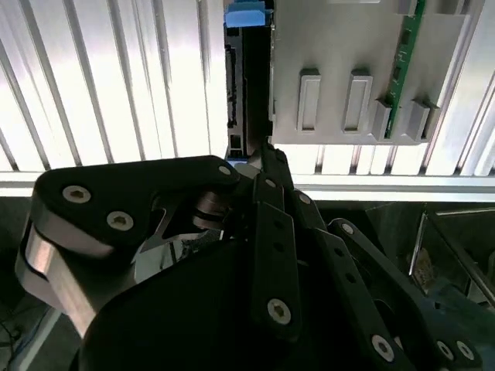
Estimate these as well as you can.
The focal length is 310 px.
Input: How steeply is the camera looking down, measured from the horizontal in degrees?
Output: 58
